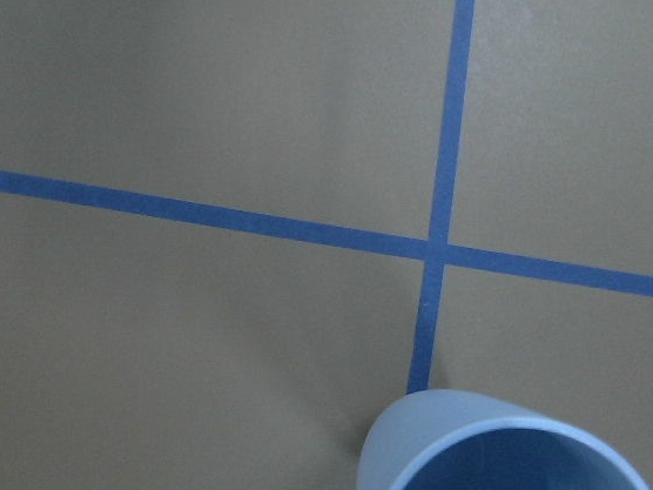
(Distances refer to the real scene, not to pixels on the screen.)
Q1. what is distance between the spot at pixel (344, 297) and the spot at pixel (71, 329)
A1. 0.129 metres

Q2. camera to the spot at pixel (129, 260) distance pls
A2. 0.258 metres

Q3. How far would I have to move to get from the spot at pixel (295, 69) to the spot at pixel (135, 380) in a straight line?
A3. 0.168 metres

